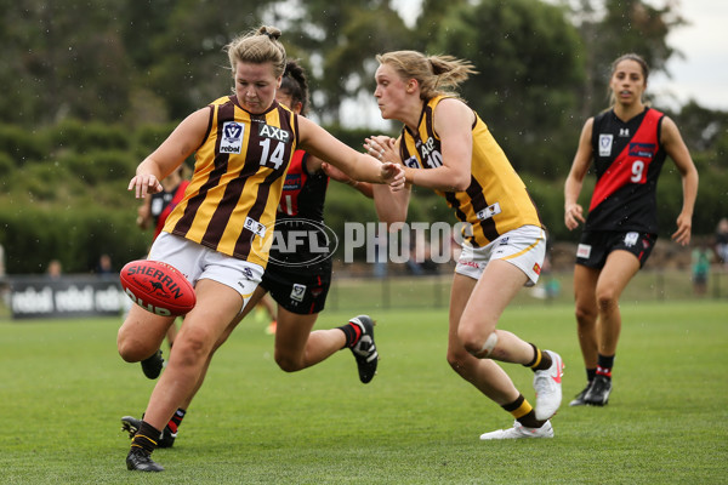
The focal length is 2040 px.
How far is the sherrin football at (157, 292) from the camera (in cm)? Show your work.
Edge pixels: (120, 270), (194, 307)
Physical size ≈ 37.9 cm
Apparent size = sqrt((194 - 120)^2 + (307 - 270)^2) = 83 px
Depth = focal length * physical size / apparent size = 2040 * 37.9 / 83 = 931.5 cm
